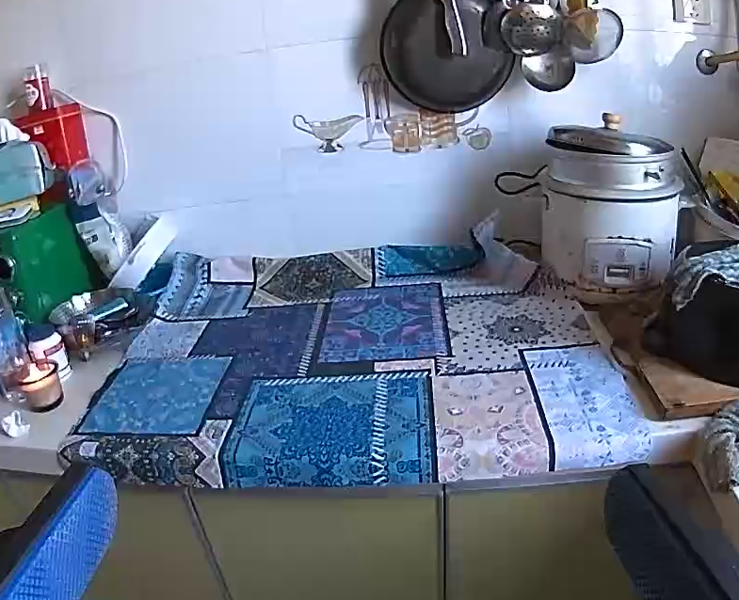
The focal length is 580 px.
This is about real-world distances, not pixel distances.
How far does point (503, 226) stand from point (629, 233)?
0.307 metres

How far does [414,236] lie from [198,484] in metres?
0.635

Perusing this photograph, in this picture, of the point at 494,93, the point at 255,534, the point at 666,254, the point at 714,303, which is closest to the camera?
the point at 714,303

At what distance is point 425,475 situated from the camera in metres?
0.620

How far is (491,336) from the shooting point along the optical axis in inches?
33.61

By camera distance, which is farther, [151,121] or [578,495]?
[151,121]

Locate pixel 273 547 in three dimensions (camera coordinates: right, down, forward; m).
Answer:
(-0.129, 0.336, 0.729)

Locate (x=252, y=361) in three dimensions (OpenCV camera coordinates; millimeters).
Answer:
(-173, 91, 846)

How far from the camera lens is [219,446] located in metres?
0.665

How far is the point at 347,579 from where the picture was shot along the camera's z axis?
74.8cm

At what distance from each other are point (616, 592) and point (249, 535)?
548 millimetres

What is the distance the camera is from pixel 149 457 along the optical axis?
652 millimetres

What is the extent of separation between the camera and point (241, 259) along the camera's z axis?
44.44 inches

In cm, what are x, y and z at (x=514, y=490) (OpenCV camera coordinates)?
(17.4, 22.7, 65.1)

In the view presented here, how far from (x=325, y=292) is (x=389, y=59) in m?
0.432

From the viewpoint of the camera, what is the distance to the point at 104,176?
3.370 feet

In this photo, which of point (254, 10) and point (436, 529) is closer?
point (436, 529)

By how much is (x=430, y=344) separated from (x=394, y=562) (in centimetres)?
31.7

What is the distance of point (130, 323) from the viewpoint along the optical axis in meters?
0.903

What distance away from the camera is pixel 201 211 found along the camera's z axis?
110.3 centimetres

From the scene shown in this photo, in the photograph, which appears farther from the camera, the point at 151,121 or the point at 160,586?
the point at 151,121

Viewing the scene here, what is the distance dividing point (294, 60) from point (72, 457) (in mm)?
753

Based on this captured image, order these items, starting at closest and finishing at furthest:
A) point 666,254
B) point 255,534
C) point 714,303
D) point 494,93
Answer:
point 714,303, point 255,534, point 666,254, point 494,93
